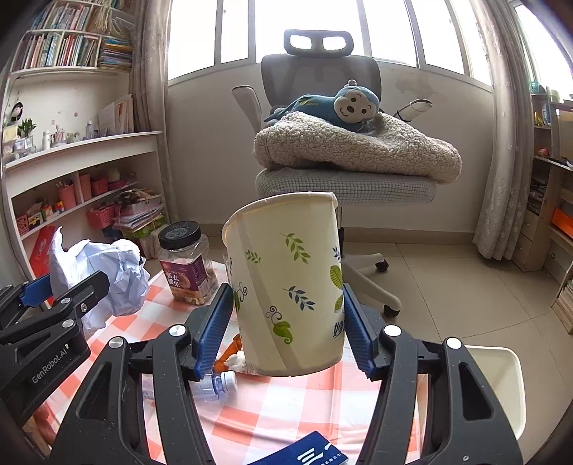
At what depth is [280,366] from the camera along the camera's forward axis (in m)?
0.084

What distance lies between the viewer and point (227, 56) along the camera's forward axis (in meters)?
0.980

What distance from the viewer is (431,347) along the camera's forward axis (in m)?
0.066

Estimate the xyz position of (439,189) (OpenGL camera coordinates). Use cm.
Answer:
(90.7, 26.7, -106.8)

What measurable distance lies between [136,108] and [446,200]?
2031 millimetres

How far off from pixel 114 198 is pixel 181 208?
482 mm

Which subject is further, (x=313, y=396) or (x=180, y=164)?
(x=180, y=164)

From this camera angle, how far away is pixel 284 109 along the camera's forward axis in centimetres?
63.4

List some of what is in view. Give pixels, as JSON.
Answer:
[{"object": "blue booklet", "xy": [308, 451]}, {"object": "white tray", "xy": [501, 386]}]

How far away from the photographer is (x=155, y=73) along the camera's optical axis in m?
0.897

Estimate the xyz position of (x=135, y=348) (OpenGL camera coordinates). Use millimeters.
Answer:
(-62, -47, -66)

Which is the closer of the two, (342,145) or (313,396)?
(313,396)

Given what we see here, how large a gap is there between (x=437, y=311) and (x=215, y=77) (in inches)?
64.37

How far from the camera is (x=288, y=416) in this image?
22.5 centimetres

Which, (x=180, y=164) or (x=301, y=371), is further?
(x=180, y=164)

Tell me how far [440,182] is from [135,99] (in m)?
1.639

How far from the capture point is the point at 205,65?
3.342 ft

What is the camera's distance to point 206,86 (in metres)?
1.045
